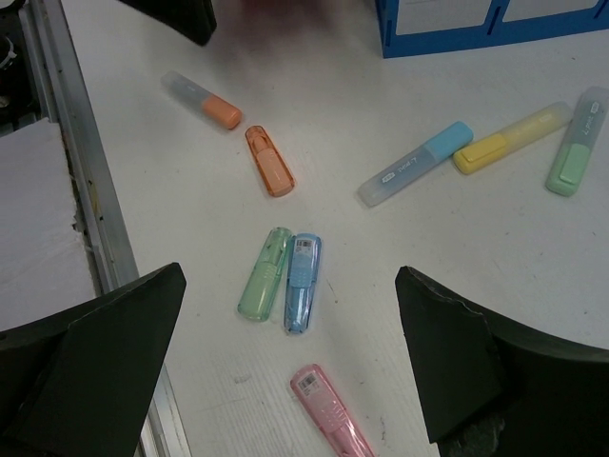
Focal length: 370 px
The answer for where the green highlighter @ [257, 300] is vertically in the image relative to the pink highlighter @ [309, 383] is up.
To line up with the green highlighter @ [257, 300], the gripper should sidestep left.
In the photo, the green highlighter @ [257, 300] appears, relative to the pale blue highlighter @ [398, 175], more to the left.
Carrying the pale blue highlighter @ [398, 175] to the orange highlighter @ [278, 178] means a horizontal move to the left in the frame.
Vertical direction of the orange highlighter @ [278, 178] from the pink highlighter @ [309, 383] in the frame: up
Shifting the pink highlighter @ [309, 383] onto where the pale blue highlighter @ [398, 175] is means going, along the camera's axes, 8.1 centimeters to the right, 16.6 centimeters up and 5.8 centimeters forward.
